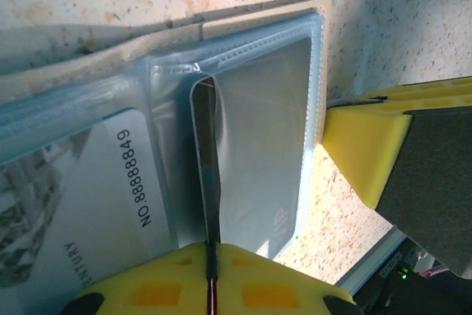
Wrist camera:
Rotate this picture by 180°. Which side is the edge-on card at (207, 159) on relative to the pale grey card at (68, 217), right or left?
left
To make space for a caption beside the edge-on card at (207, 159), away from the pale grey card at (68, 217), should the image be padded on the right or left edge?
right
